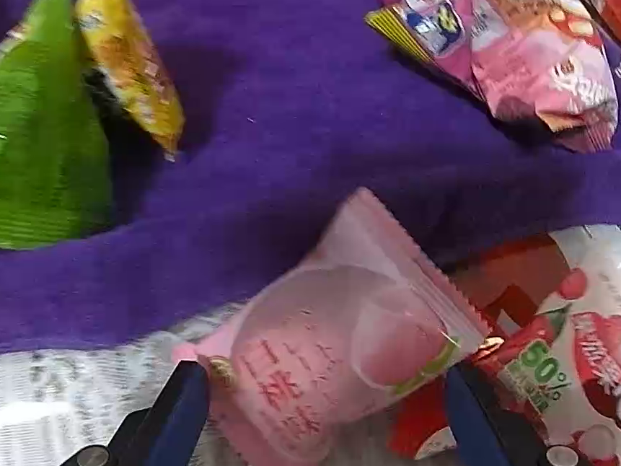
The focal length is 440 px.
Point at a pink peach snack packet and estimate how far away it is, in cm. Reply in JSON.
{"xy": [363, 322], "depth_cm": 11.4}
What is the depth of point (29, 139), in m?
0.10
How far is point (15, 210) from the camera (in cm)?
9.6
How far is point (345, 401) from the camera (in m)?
0.11
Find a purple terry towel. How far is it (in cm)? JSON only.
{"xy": [299, 101], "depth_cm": 18.1}
